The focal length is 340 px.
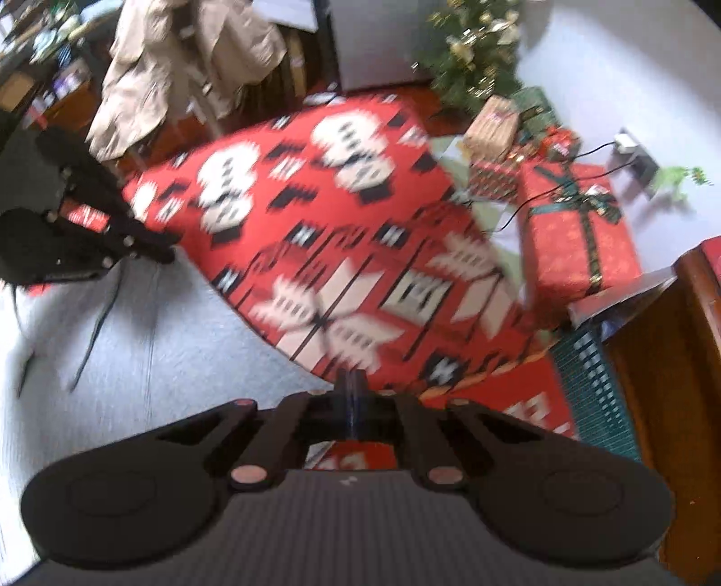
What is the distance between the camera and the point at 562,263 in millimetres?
534

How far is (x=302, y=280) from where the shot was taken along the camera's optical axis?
0.238 meters

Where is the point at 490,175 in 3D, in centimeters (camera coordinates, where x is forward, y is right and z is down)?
(80.8, 38.9, -32.9)

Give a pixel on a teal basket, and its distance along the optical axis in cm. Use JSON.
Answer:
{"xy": [590, 383], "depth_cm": 42.9}

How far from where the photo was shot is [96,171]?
0.602 feet

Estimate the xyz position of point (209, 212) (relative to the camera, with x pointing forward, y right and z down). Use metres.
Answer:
(0.290, -0.129, -0.078)

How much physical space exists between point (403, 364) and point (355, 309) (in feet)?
0.161

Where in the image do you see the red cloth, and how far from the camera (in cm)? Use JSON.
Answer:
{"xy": [361, 253], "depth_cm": 24.2}

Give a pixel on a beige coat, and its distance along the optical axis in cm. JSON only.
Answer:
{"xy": [180, 68], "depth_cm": 61.0}

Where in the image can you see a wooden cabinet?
(667, 361)

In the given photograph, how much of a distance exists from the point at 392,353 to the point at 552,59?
1079 mm

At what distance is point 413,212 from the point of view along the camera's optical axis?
0.253 meters

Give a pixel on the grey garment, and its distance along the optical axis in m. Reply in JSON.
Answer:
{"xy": [158, 361], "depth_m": 0.222}

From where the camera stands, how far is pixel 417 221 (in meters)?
0.249

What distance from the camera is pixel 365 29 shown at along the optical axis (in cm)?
99.4

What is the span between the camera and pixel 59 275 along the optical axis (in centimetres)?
14.9

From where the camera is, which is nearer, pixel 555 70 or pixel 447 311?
pixel 447 311

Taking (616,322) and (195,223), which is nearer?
(195,223)

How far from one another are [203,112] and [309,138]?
26.45 inches

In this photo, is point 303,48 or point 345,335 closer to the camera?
point 345,335

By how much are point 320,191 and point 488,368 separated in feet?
0.637

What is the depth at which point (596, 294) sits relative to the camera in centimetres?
47.9
